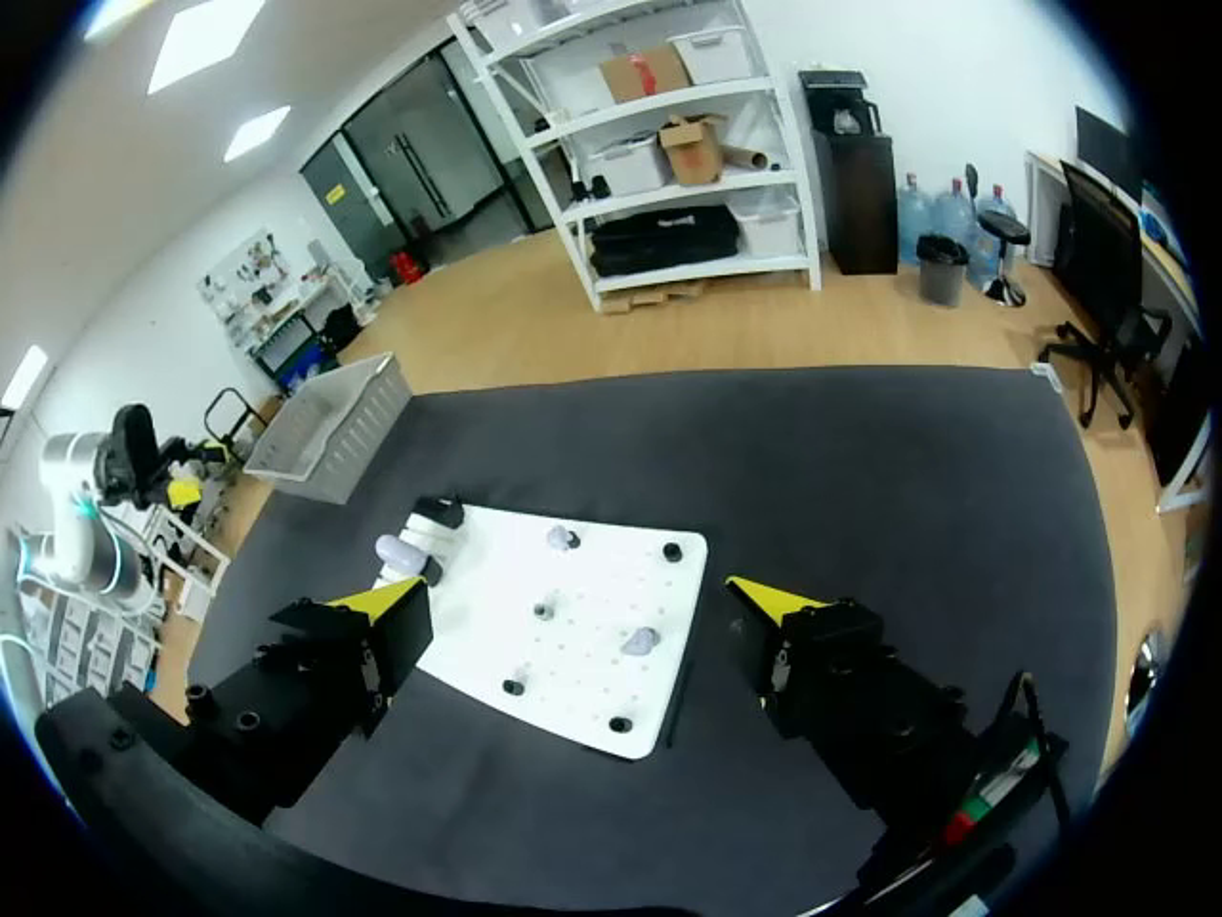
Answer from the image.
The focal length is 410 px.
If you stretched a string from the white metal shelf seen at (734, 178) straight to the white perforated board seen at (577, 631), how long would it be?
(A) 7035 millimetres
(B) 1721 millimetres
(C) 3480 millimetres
B
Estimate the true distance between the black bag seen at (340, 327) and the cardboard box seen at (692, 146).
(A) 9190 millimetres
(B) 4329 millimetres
B
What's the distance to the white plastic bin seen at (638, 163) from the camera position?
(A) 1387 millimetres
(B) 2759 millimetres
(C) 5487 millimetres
A
